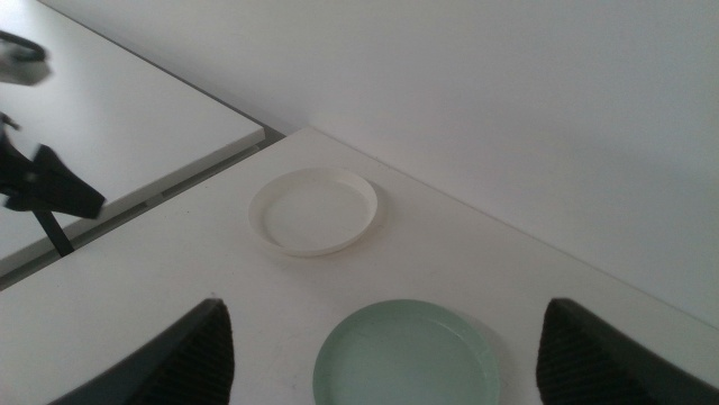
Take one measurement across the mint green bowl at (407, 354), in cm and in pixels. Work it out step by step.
Real span ≈ 18.2 cm
Edges: (319, 352), (492, 352)
Span in pixels = 492 − 319 = 173 px
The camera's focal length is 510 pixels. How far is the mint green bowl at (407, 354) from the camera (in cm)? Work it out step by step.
Distance from the camera = focal length × real span / span in pixels = 510 × 18.2 / 173 = 53.7 cm
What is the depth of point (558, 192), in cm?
60.5
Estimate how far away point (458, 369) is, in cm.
53.2
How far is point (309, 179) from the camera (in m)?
0.775
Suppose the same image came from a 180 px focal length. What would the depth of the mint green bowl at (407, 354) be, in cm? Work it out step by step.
Distance from the camera = focal length × real span / span in pixels = 180 × 18.2 / 173 = 18.9 cm
